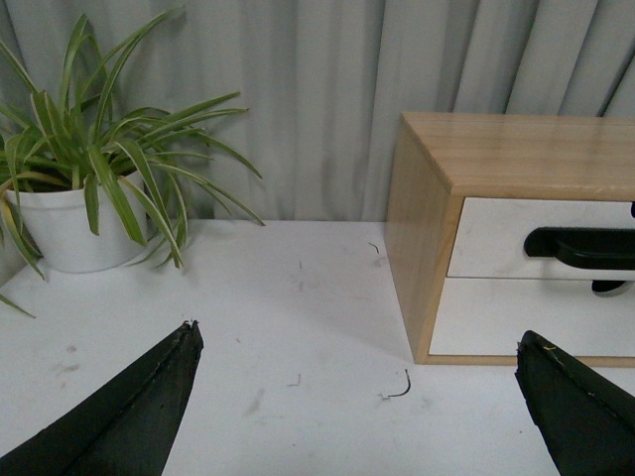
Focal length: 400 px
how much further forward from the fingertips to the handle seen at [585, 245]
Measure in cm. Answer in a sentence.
The fingertips would come level with the handle seen at [585, 245] after a forward move of 20.7 cm.
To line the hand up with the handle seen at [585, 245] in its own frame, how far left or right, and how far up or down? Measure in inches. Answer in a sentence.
The alignment correction needed for the handle seen at [585, 245] in gripper coordinates is 8.5 in right and 3.8 in down.
